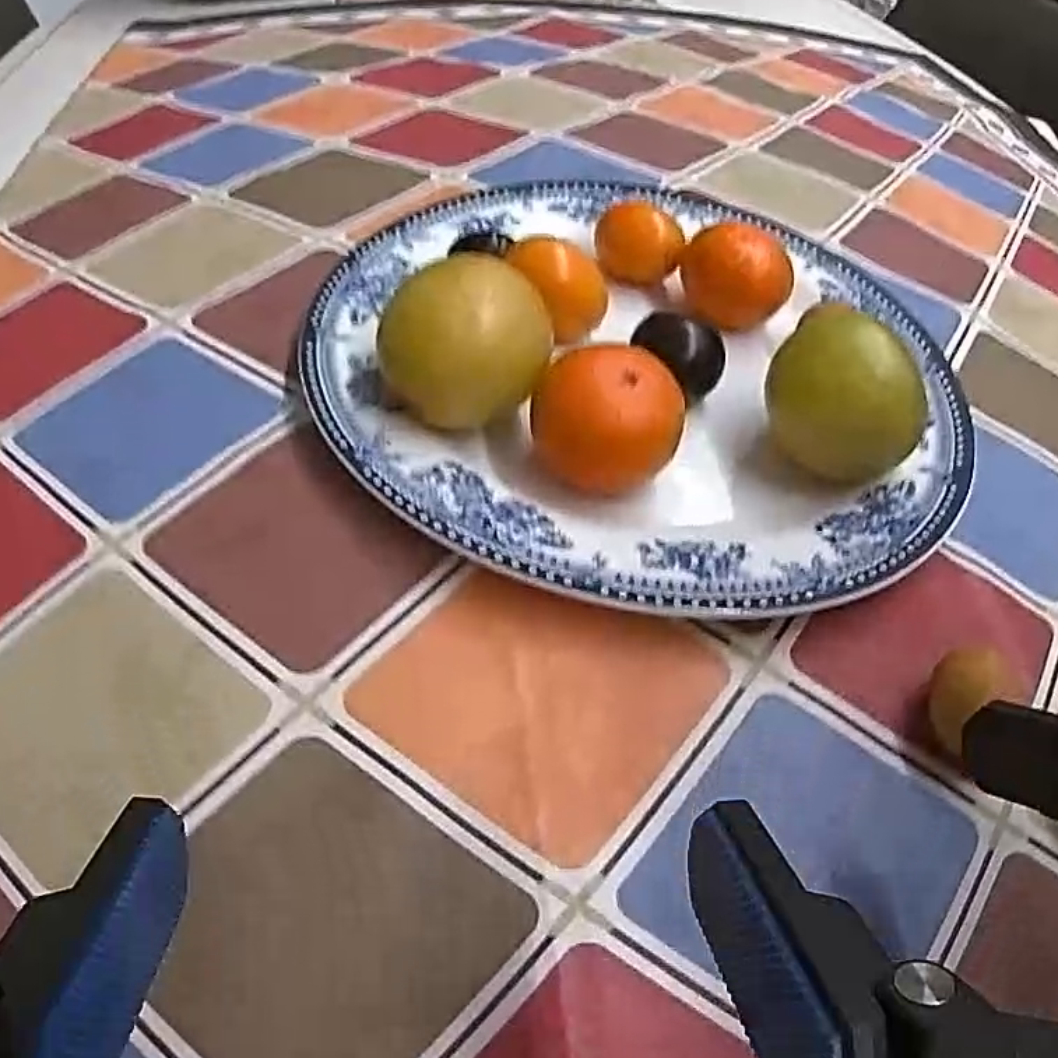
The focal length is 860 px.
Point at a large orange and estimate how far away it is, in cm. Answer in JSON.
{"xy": [605, 407], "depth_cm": 20.7}
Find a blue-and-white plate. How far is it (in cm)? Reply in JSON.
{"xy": [730, 533], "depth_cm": 21.6}
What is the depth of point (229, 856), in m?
0.171
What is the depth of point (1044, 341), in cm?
30.0
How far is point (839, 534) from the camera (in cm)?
21.2
